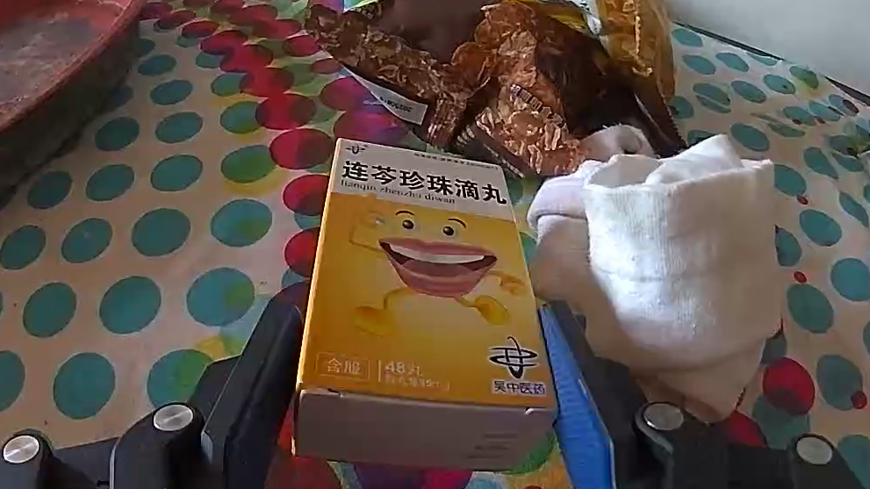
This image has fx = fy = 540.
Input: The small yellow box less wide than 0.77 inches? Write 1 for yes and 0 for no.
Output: 0
